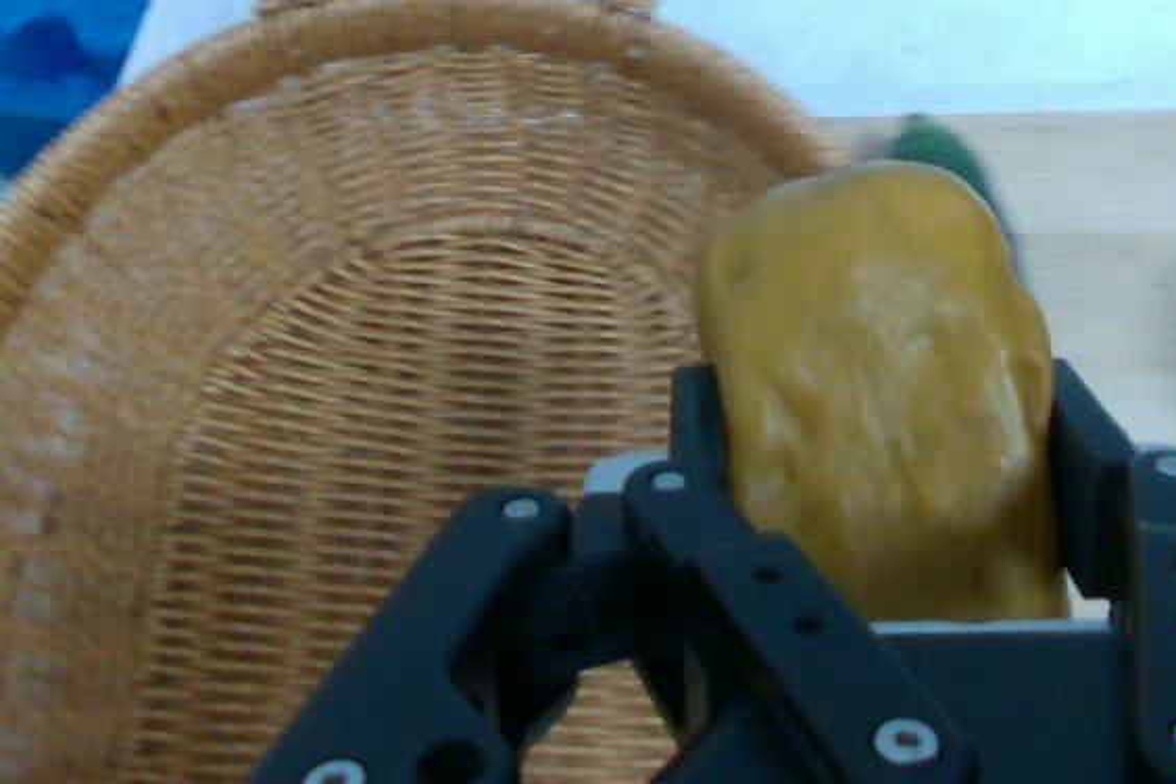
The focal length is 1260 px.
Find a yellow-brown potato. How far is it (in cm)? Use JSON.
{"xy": [887, 390], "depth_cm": 17.0}
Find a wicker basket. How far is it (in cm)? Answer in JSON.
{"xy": [311, 370], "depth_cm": 38.9}
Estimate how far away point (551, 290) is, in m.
0.40
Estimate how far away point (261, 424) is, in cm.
38.2
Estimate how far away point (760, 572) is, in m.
0.12
